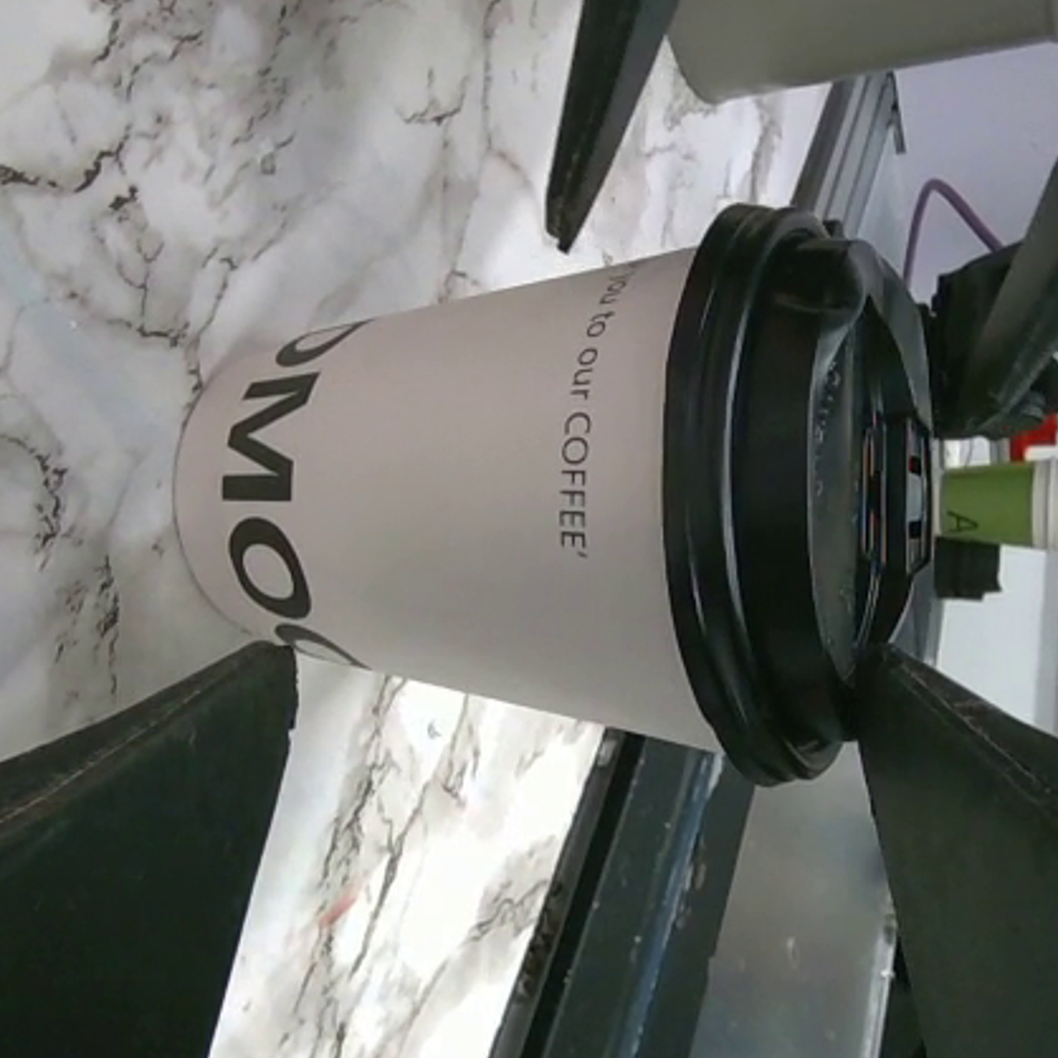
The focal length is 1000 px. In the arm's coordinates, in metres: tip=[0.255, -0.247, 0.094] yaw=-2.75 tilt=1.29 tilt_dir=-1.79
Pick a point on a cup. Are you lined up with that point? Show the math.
Cup: at (601, 494)
Spot straight below the gripper: (569, 668)
Error right in the picture ~ -0.015 m (measured in the arm's xy plane; from this camera angle, the point appears right of the landing spot)
Error up in the picture ~ 0.024 m
Picture right, in the arm's axes = (cos(yaw), sin(yaw)) = (cos(-2.75), sin(-2.75)) = (-0.924, -0.382)
Picture up, in the arm's axes = (-sin(yaw), cos(yaw)) = (0.382, -0.924)
Move = error right * picture right + error up * picture up = -0.015 * (-0.924, -0.382) + 0.024 * (0.382, -0.924) = (0.023, -0.016) m
Goal = tip + move = (0.255, -0.247) + (0.023, -0.016) = (0.278, -0.263) m
Distance to move = sqrt(0.023**2 + (-0.016)**2) = 0.028 m
Lined up (within 0.02 m)? 0.028 >= 0.02, so no
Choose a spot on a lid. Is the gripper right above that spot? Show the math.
Lid: at (798, 398)
Spot straight below the gripper: (569, 668)
Error right in the picture ~ -0.009 m (measured in the arm's xy plane; from this camera angle, the point appears right of the landing spot)
Error up in the picture ~ 0.035 m
Picture right, in the arm's axes = (cos(yaw), sin(yaw)) = (cos(-2.75), sin(-2.75)) = (-0.924, -0.382)
Picture up, in the arm's axes = (-sin(yaw), cos(yaw)) = (0.382, -0.924)
Move = error right * picture right + error up * picture up = -0.009 * (-0.924, -0.382) + 0.035 * (0.382, -0.924) = (0.022, -0.029) m
Goal = tip + move = (0.255, -0.247) + (0.022, -0.029) = (0.277, -0.276) m
Distance to move = sqrt(0.022**2 + (-0.029)**2) = 0.036 m
Lined up (within 0.02 m)? 0.036 >= 0.02, so no
